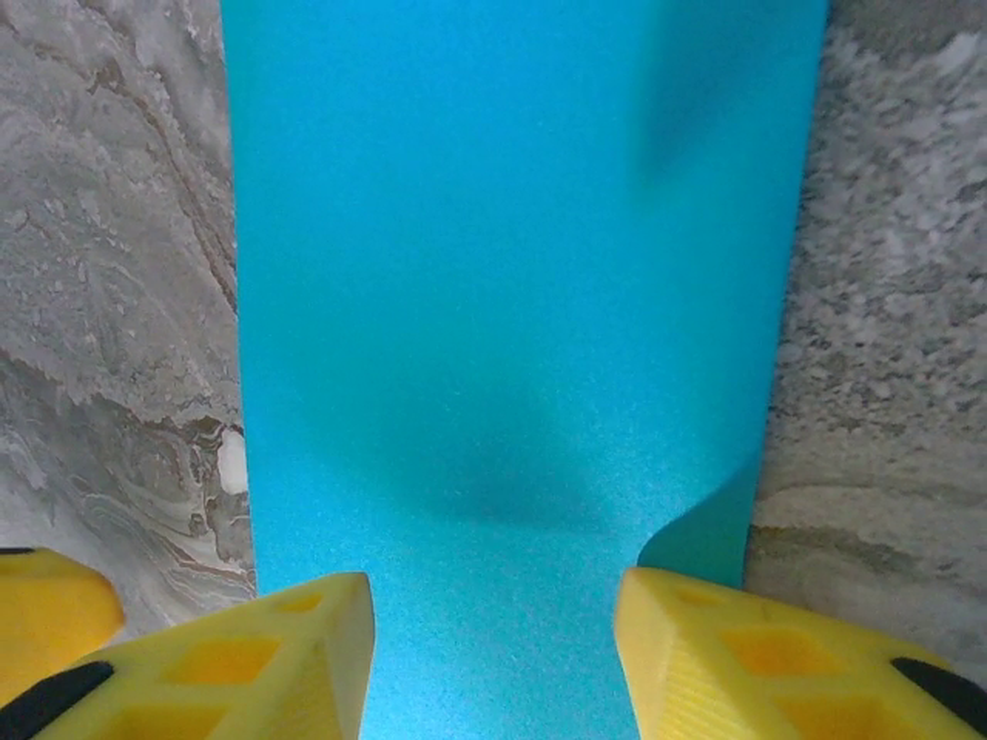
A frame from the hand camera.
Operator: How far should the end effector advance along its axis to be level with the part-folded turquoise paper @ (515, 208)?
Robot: Close to 0.7 inches.
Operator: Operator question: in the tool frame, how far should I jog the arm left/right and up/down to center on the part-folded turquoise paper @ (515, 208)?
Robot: Move the gripper 0.1 inches right and 2.2 inches up.
